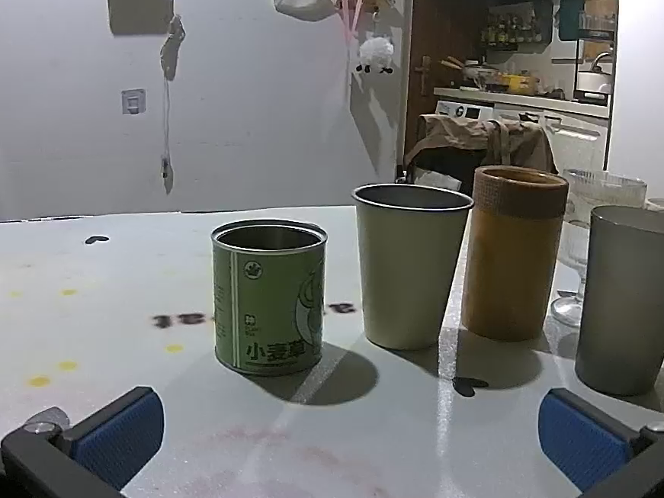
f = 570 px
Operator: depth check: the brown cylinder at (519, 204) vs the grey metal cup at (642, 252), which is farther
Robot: I'd go with the brown cylinder.
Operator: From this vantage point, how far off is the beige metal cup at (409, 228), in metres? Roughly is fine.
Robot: Looks like 0.37 metres.
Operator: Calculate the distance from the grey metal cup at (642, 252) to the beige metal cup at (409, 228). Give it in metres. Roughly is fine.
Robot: Somewhere around 0.15 metres.
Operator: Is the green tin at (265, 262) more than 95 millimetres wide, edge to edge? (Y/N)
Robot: N
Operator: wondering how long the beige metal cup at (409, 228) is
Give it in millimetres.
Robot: I'd say 126 millimetres.
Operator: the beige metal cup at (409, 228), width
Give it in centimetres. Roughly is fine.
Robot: Best guess: 7 centimetres.
